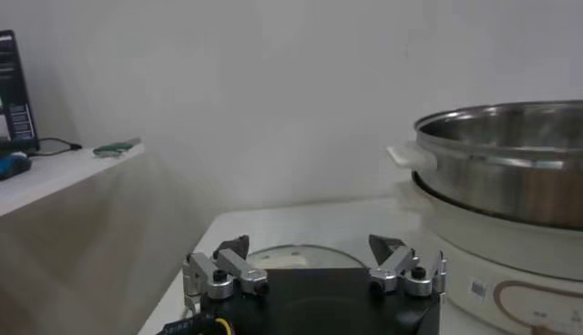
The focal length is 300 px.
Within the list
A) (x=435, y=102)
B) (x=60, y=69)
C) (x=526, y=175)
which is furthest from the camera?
(x=60, y=69)

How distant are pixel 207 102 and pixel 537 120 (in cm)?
63.1

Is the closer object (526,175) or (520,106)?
(526,175)

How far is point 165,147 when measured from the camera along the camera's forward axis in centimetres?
73.6

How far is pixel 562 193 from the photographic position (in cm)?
25.1

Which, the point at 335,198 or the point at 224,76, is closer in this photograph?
the point at 224,76

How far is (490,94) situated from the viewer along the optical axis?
25.07 inches

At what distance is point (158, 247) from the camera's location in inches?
32.34

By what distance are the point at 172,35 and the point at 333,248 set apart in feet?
1.865

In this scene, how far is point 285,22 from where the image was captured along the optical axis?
630 mm

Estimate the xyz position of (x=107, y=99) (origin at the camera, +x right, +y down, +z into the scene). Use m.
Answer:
(-0.450, -0.169, 0.712)

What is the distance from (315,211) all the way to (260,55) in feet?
1.221

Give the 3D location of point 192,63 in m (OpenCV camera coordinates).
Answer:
(-0.229, -0.241, 0.671)

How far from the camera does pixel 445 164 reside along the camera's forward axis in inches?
12.90

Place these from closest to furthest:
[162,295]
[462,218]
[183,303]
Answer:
[462,218], [183,303], [162,295]

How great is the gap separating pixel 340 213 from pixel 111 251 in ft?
2.149

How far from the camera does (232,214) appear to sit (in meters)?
0.732

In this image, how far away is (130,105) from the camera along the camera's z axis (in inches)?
28.03

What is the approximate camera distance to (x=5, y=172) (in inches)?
17.39

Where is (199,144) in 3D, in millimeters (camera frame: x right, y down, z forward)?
(-229, -63, 726)

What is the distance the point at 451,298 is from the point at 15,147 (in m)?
0.880

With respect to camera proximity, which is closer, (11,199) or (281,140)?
(11,199)

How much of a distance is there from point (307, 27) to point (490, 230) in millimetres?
518
